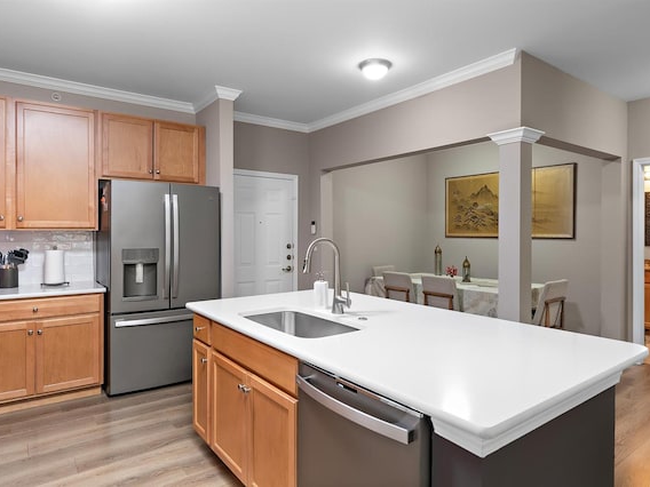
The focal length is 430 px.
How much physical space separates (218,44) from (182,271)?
178 centimetres

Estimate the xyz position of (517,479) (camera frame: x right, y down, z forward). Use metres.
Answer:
(0.50, 0.61, 1.11)

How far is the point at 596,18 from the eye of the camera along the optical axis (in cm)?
260

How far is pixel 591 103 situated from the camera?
12.3 feet

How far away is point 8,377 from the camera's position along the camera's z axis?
306cm

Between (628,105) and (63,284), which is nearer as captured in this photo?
(63,284)

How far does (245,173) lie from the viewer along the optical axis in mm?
4580

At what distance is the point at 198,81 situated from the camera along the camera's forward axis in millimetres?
3603

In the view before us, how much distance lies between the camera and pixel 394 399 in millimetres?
1161

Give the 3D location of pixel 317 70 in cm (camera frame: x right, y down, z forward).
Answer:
(-6, -136, 338)

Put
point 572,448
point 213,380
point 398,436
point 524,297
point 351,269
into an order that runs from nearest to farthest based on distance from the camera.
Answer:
point 398,436
point 572,448
point 213,380
point 524,297
point 351,269

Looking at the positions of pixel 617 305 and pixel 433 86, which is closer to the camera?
pixel 433 86

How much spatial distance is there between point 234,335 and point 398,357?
90 cm

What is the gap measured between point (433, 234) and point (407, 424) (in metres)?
5.64

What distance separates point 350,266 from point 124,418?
323 cm

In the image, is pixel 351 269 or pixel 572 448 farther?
pixel 351 269

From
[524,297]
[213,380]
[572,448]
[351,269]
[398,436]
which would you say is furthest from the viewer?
[351,269]

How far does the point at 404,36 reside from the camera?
9.21 ft

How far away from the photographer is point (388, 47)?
9.76 feet

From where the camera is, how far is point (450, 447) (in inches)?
41.9

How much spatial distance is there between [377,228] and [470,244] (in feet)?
4.39

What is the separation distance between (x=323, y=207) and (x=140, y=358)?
248 cm

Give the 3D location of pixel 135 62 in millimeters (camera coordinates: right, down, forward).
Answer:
(-1404, -1345, 3205)
